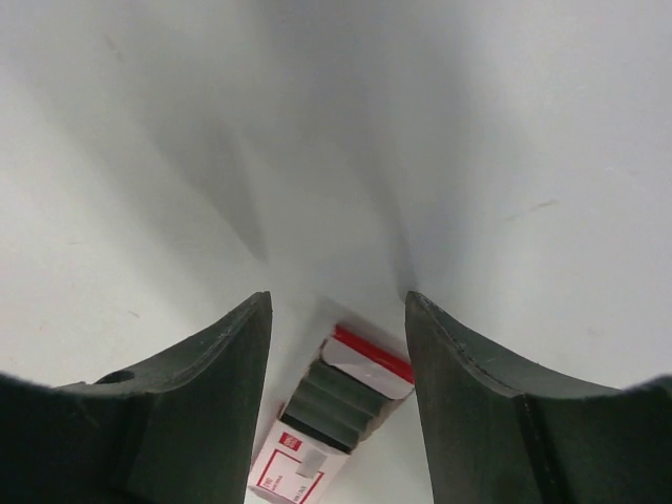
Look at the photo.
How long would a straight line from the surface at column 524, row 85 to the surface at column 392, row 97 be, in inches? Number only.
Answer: 1.4
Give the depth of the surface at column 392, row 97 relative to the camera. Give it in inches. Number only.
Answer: 4.6
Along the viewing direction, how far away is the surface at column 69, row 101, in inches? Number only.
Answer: 5.8
